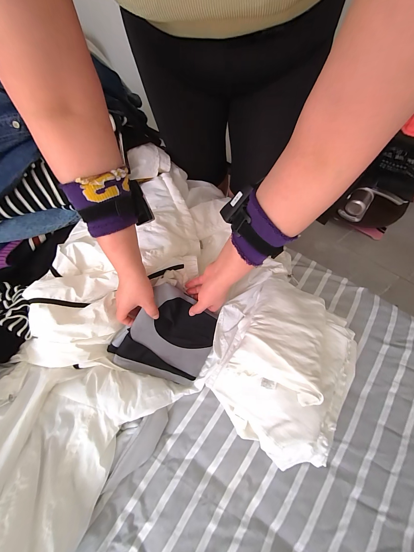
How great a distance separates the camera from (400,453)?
1.346ft

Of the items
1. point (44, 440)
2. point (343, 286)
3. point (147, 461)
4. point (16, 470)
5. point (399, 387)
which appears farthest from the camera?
point (343, 286)

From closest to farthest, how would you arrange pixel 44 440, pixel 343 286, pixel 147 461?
pixel 44 440 < pixel 147 461 < pixel 343 286

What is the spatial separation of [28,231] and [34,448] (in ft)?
1.444

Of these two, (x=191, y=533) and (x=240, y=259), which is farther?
(x=191, y=533)

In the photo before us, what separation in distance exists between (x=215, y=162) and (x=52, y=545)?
0.783m

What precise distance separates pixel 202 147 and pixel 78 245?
37.4 cm

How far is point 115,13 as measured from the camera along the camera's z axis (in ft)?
1.767

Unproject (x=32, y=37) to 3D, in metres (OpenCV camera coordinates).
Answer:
(-0.151, -0.206, 0.195)

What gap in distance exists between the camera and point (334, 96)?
0.198 metres

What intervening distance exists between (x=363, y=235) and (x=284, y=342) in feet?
3.782

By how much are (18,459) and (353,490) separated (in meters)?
0.554

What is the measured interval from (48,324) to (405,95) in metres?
0.546

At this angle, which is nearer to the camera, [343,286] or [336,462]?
[336,462]

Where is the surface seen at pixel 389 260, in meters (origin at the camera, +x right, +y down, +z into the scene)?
(0.947, -0.080, 1.175)

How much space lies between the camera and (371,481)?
0.396 metres

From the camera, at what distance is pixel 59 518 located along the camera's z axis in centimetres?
33.9

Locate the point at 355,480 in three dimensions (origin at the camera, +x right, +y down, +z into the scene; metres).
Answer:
(0.261, 0.361, 0.399)

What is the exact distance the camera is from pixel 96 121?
28.1 cm

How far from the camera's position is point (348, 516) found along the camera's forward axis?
1.244ft

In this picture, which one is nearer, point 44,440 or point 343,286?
point 44,440

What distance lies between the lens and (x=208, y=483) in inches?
16.01

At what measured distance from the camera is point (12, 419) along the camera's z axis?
36.6cm
